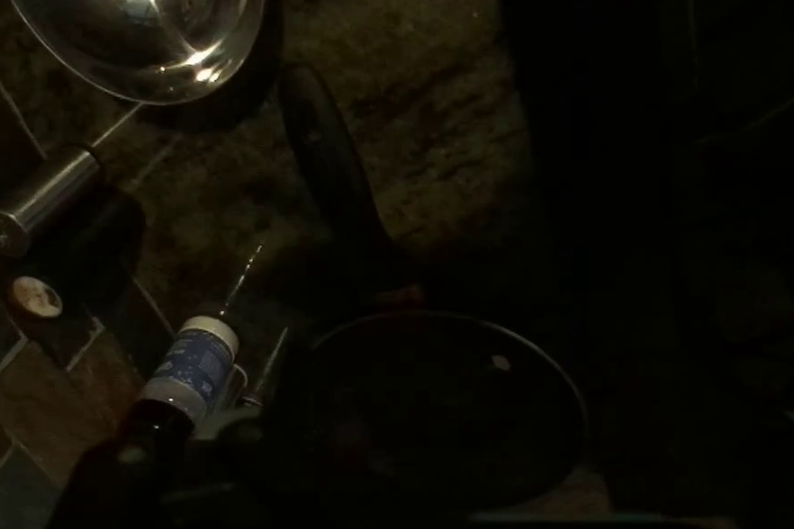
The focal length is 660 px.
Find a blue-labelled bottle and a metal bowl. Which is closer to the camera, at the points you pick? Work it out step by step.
Blue-labelled bottle: at (190, 363), depth ≈ 44.4 cm
Metal bowl: at (140, 27), depth ≈ 31.1 cm
Compare the depths: 31.1 < 44.4
Closer to the camera: metal bowl
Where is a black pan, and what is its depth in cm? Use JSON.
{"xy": [430, 413], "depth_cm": 49.7}
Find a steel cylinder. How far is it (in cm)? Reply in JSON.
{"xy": [51, 190], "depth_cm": 38.0}
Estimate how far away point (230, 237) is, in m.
0.436
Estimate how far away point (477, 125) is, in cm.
35.3
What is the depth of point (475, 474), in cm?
51.0
